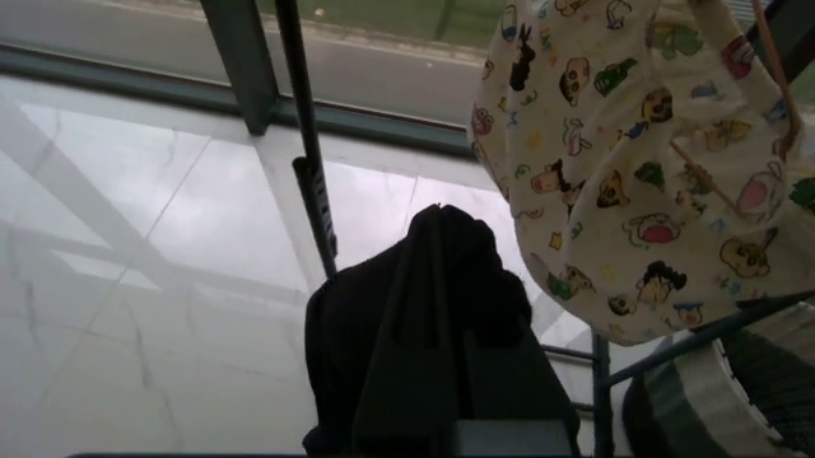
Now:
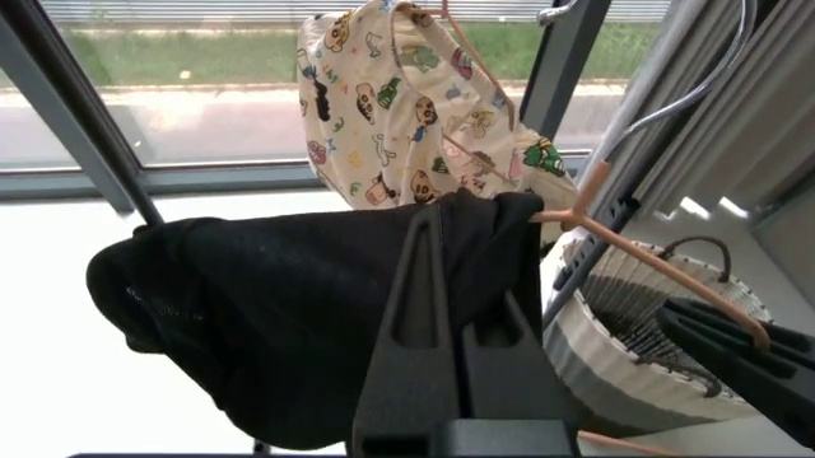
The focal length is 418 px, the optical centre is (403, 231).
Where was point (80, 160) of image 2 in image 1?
[233, 79]
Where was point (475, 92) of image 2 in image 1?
[740, 96]
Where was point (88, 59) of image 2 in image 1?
out of view
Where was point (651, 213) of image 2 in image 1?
hidden
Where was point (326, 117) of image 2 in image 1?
[519, 87]
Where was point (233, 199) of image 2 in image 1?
[355, 145]
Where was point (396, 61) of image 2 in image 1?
[647, 40]
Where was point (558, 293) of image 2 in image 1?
[691, 335]
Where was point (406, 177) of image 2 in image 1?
[599, 174]
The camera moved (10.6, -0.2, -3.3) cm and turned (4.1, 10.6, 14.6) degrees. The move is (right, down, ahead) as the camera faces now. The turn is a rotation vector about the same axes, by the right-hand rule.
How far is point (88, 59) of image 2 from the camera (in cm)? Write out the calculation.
In image 1: out of view, so can't triangulate
Depth by eye ~ 125.7 cm
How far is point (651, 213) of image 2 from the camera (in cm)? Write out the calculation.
In image 1: hidden, so can't triangulate
Depth by eye ~ 157.4 cm
